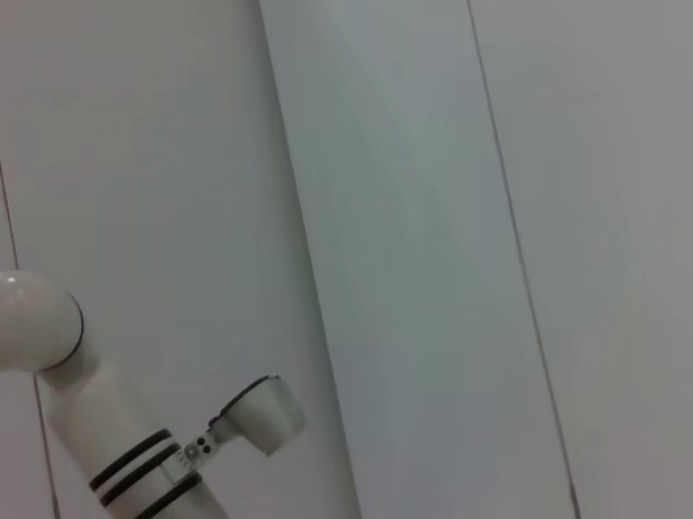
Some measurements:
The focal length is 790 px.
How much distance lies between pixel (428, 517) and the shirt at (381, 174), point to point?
not visible

Give the pixel coordinates of the pale wall.
(436, 215)

